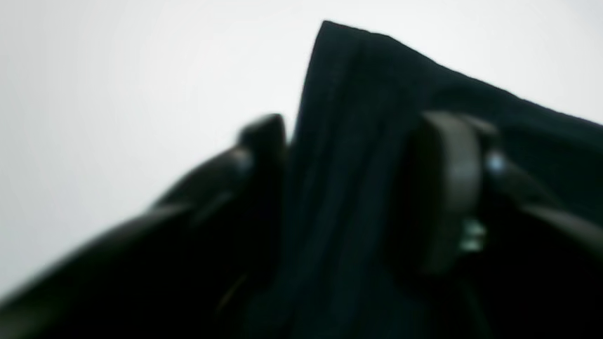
Prompt: Guess how far the spot at 580,15 is from the lens.
[A] 10 centimeters
[B] 15 centimeters
[C] 6 centimeters
Response: B

Prompt: Compute the depth of the spot at 160,140 in camera coordinates.
[A] 27 centimeters
[B] 15 centimeters
[C] 48 centimeters
Response: B

Prompt: Give the depth of the spot at 140,100 relative to the camera.
[A] 5 centimeters
[B] 28 centimeters
[C] 9 centimeters
[D] 16 centimeters
Response: D

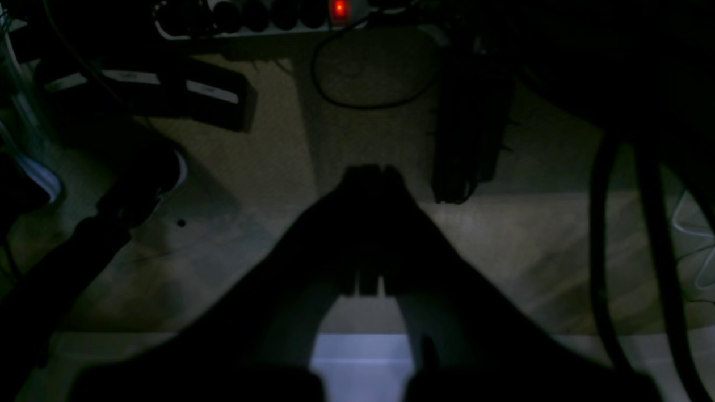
Prompt: Guess how far the spot at 562,169 is from the lens.
[A] 68 centimeters
[B] 273 centimeters
[C] 137 centimeters
[D] 547 centimeters
Response: A

Prompt: Compute the depth of the spot at 191,308 in camera coordinates.
[A] 53 centimeters
[B] 109 centimeters
Response: B

Prompt: Give the depth of the spot at 618,245 relative to the camera.
[A] 160 centimeters
[B] 82 centimeters
Response: B

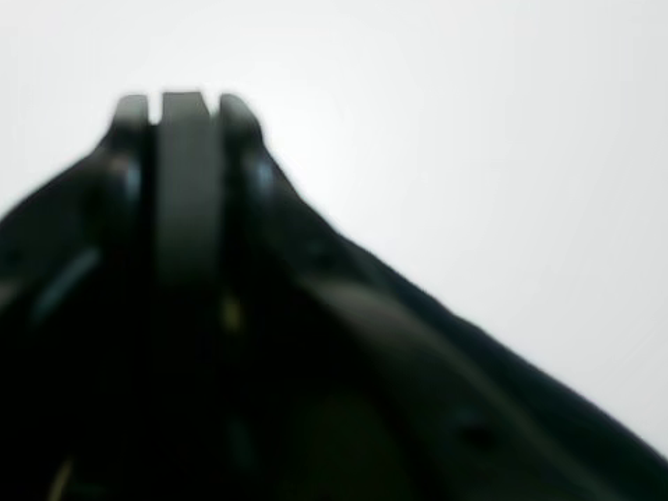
Prompt: Guess how far the spot at 342,31 is from the lens.
[A] 26 centimeters
[B] 7 centimeters
[C] 14 centimeters
Response: A

Prompt: Compute the depth of the spot at 591,57 in camera coordinates.
[A] 41 centimeters
[B] 29 centimeters
Response: B

Prompt: Give the depth of the spot at 381,210 relative to the camera.
[A] 13 centimeters
[B] 6 centimeters
[C] 25 centimeters
[D] 3 centimeters
Response: C

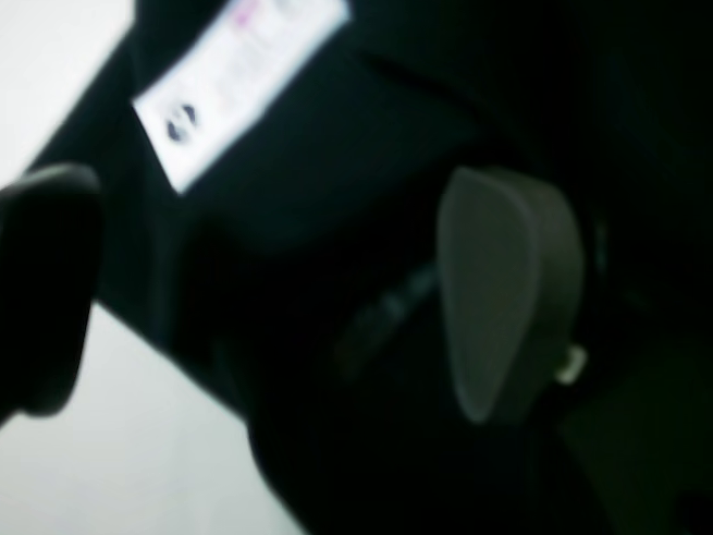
Prompt: Guess how far the spot at 147,450 is from the lens.
[A] 36 centimeters
[B] 18 centimeters
Response: B

Prompt: Compute the depth of the spot at 136,413 in camera coordinates.
[A] 11 centimeters
[B] 18 centimeters
[C] 6 centimeters
[D] 31 centimeters
Response: B

Prompt: Give the depth of the spot at 115,4 relative to the camera.
[A] 18 centimeters
[B] 9 centimeters
[C] 4 centimeters
Response: A

